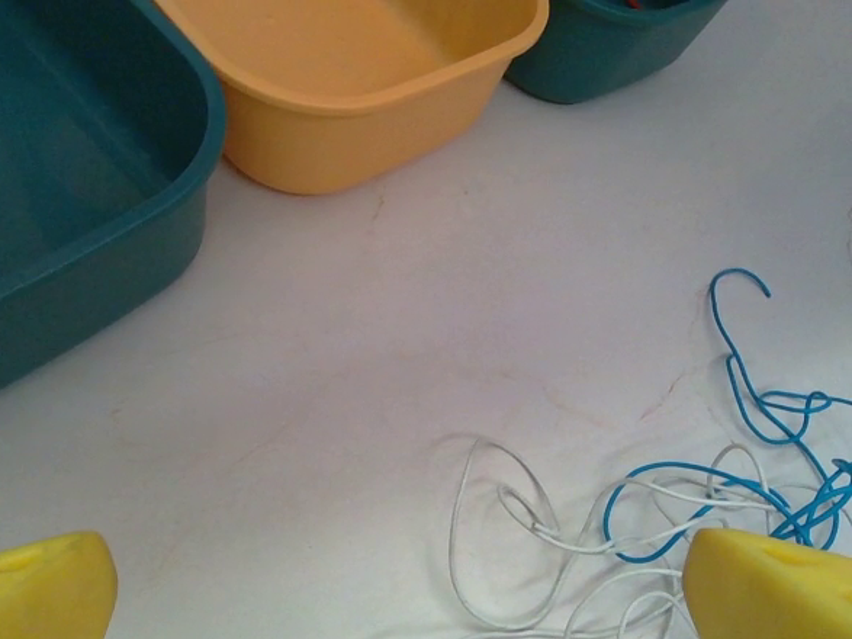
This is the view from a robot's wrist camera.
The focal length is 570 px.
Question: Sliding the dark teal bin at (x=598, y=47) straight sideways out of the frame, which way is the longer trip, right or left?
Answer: left

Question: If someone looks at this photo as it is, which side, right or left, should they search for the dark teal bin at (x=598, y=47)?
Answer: right

